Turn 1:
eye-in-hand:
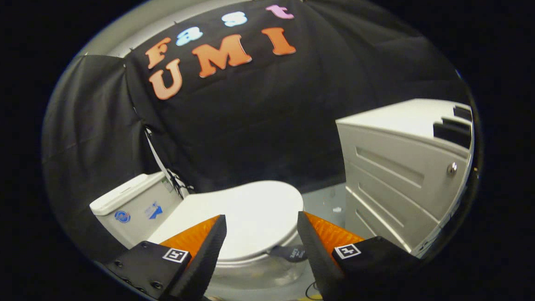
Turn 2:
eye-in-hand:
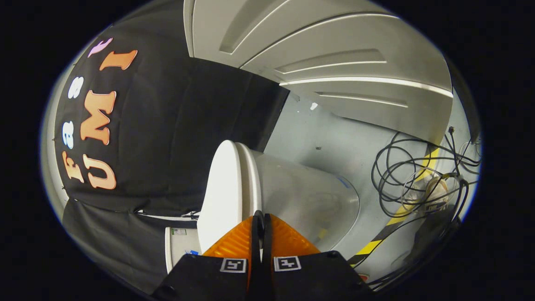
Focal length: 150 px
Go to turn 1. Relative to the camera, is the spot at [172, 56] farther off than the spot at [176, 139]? no
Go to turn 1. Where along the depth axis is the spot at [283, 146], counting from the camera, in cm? 116.0 cm
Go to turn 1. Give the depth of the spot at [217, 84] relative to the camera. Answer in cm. 96.3 cm
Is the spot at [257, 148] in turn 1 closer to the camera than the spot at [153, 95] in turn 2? no
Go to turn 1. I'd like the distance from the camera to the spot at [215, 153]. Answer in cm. 123.2 cm
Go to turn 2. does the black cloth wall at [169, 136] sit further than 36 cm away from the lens yes
